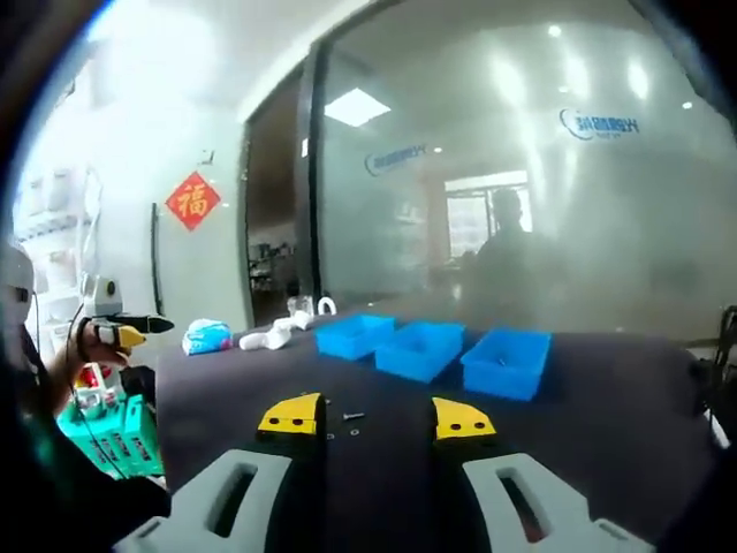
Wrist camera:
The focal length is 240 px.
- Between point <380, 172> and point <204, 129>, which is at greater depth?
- Point <204, 129>
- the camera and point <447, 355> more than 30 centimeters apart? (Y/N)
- Y
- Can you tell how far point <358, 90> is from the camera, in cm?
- Roughly 75.6 centimeters
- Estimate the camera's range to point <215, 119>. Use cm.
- Roughly 125.7 centimeters
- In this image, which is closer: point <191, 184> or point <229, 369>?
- Point <229, 369>
